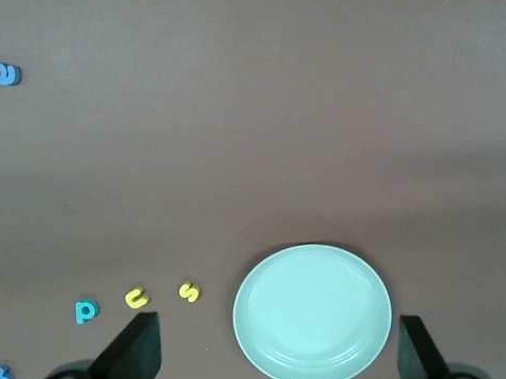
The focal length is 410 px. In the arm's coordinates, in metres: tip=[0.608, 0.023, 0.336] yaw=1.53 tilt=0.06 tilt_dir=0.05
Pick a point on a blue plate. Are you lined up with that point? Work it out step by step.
Blue plate: at (313, 308)
Where the gripper would land: (296, 176)
Error right in the picture ≈ 0.018 m
Error up in the picture ≈ -0.174 m
Picture right, in the arm's axes = (cos(yaw), sin(yaw)) = (cos(1.53), sin(1.53)) = (0.041, 0.999)
Picture up, in the arm's axes = (-sin(yaw), cos(yaw)) = (-0.999, 0.041)
Move = error right · picture right + error up · picture up = 0.018 · (0.041, 0.999) + (-0.174) · (-0.999, 0.041) = (0.175, 0.011) m
Goal = tip + move = (0.608, 0.023) + (0.175, 0.011) = (0.783, 0.034) m
Length of the move = √(0.175² + 0.011²) = 0.175 m
Lined up (within 0.02 m)? 0.175 ≥ 0.02, so no
